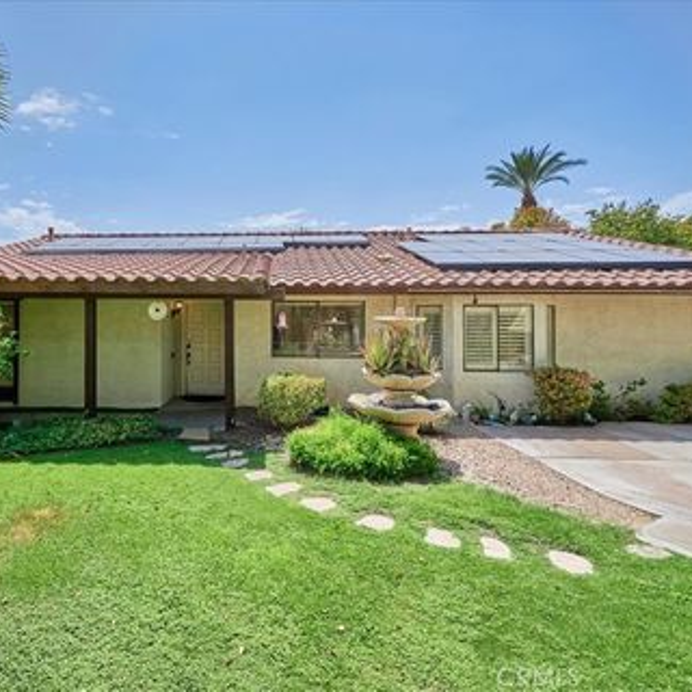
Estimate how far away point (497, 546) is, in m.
4.63
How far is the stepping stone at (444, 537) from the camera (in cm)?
477.7
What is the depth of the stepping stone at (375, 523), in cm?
512.1
